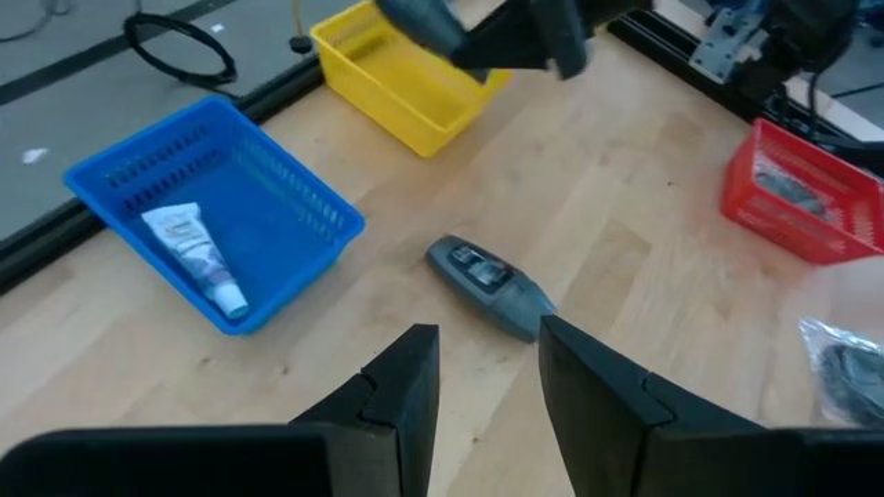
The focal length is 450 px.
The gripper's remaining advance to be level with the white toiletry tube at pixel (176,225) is 20.4cm.
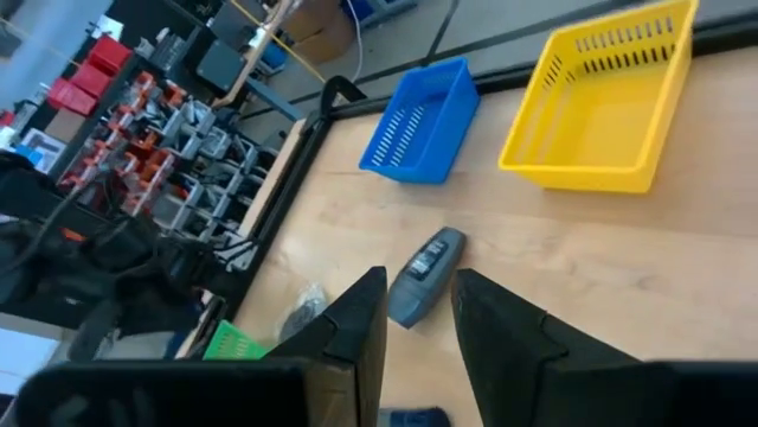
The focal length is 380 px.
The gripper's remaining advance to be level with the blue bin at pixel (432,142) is 33.2cm.
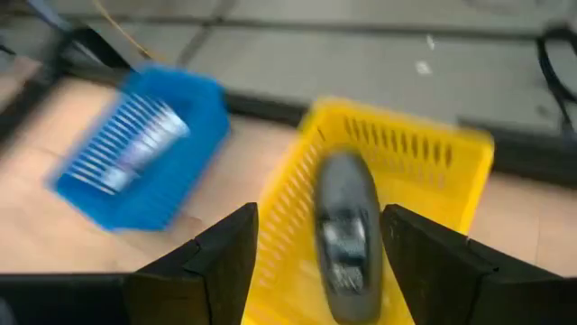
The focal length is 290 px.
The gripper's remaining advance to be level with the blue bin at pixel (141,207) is 10.8cm.
